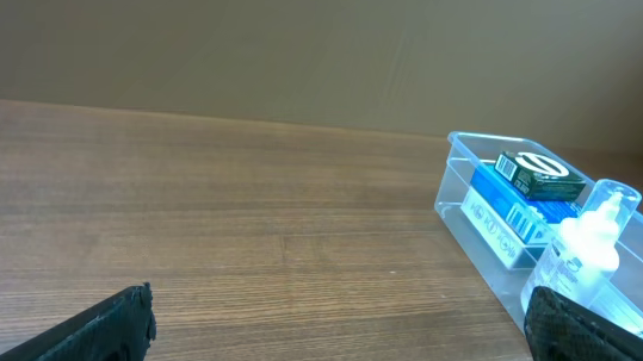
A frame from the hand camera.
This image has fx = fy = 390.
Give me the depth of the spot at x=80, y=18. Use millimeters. About 498 millimeters.
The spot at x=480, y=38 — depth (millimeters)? About 604 millimeters.
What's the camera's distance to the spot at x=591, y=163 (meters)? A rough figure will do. About 0.72 meters.
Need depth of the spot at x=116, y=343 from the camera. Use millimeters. About 84 millimeters.
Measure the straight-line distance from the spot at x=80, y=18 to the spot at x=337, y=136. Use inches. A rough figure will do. About 15 inches.
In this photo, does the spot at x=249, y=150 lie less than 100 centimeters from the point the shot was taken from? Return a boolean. True
